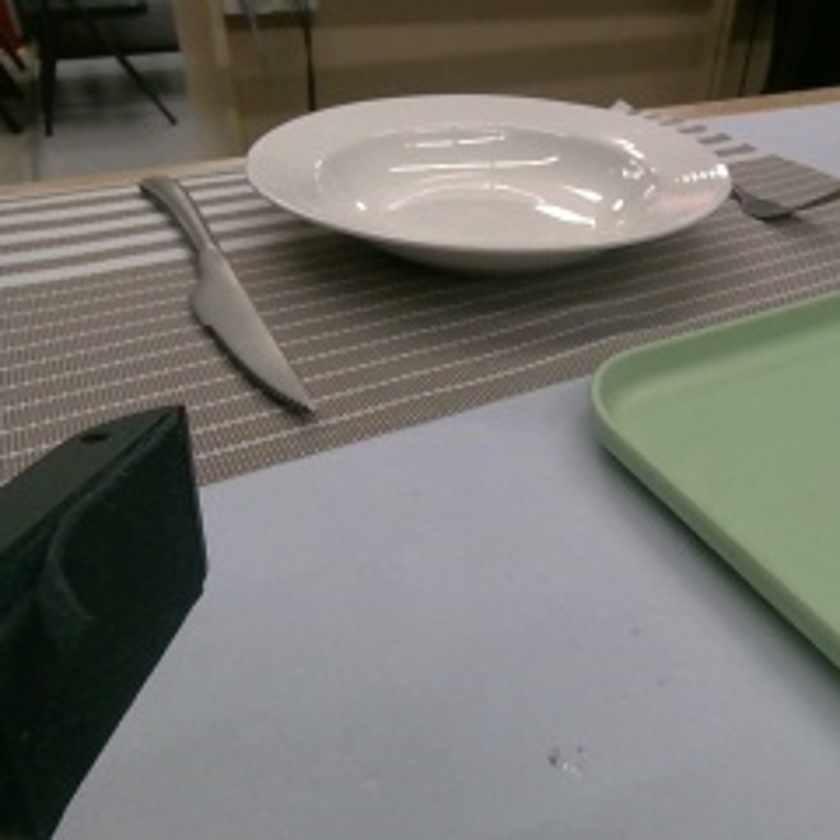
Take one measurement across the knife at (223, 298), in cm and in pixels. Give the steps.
Actual span: about 2.1 cm
Edge pixels: (194, 316), (242, 287)
Apparent span = sqrt((242 - 194)^2 + (316 - 287)^2) = 56 px
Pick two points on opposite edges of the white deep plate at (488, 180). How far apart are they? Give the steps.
Actual span: about 19.4 cm
Edge pixels: (253, 183), (729, 183)
Apparent span = 729 - 253 = 476 px
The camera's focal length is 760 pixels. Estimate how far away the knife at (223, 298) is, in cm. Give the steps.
Depth = focal length * actual span / apparent span = 760 * 2.1 / 56 = 28.5 cm
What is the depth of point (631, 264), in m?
0.331
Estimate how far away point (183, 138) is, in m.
2.757
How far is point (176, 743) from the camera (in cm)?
14.7
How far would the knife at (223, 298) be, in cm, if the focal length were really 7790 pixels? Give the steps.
Depth = focal length * actual span / apparent span = 7790 * 2.1 / 56 = 292.1 cm
